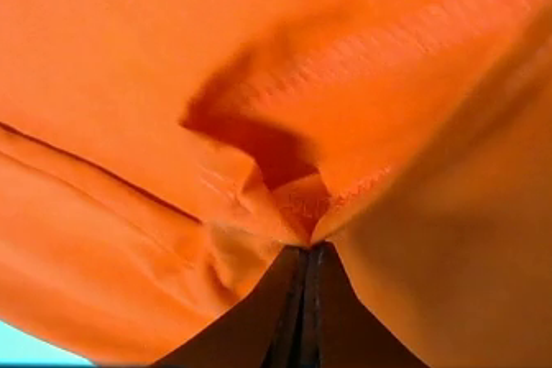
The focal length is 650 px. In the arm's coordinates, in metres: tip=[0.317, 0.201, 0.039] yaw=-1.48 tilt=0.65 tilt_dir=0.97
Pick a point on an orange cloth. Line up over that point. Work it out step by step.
Orange cloth: pixel (304, 209)
Spot straight below the gripper: (358, 212)
Gap right in the image ~ -0.017 m
Gap up in the image ~ -0.004 m
Image right, in the arm's axes = (cos(yaw), sin(yaw)) = (cos(-1.48), sin(-1.48)) = (0.091, -0.996)
Image up, in the arm's axes = (-sin(yaw), cos(yaw)) = (0.996, 0.091)
Move = gap right * image right + gap up * image up = -0.017 * (0.091, -0.996) + (-0.004) * (0.996, 0.091) = (-0.006, 0.017) m
Goal = tip + move = (0.317, 0.201) + (-0.006, 0.017) = (0.311, 0.218) m
Distance to move = sqrt((-0.006)**2 + 0.017**2) = 0.018 m
Lined up to begin with (within 0.02 m)? 0.018 < 0.02, so yes
